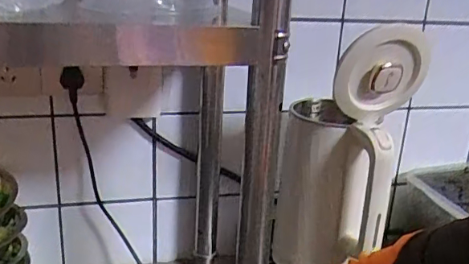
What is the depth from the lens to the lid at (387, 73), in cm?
58.1
